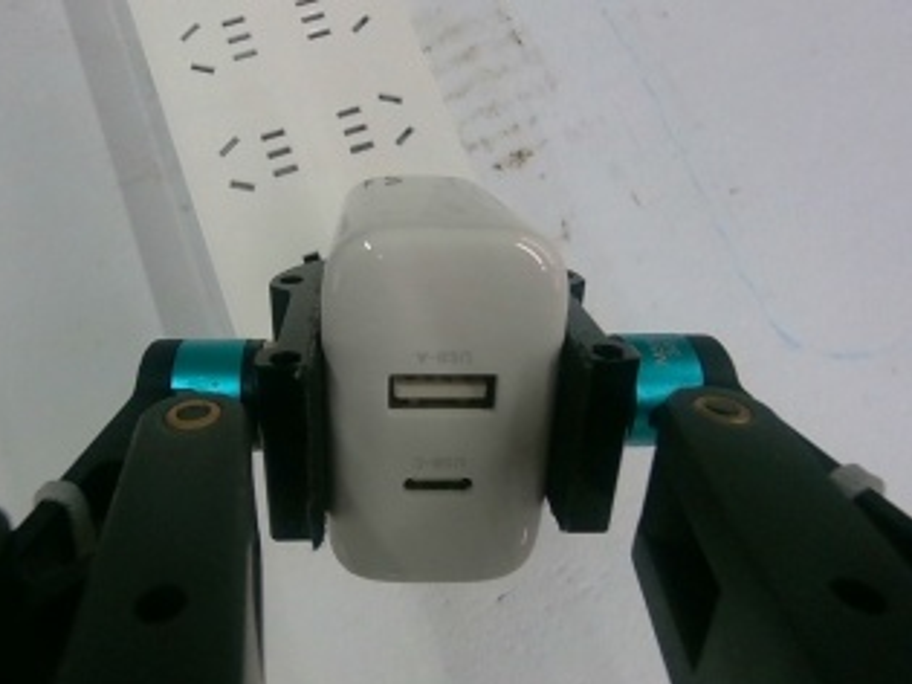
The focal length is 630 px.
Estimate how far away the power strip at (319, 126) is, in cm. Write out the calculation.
Real size: about 8.4 cm
Edges: (185, 172), (435, 88)
Size in pixels = sqrt((435 - 185)^2 + (172 - 88)^2) = 264 px
Depth = focal length * real size / size in pixels = 630 * 8.4 / 264 = 20.0 cm
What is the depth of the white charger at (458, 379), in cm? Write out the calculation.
Real size: about 3.2 cm
Edges: (328, 379), (554, 379)
Size in pixels = 554 - 328 = 226 px
Depth = focal length * real size / size in pixels = 630 * 3.2 / 226 = 8.9 cm
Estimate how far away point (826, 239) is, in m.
0.234
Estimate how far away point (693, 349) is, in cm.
9.0
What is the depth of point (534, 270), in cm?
8.4
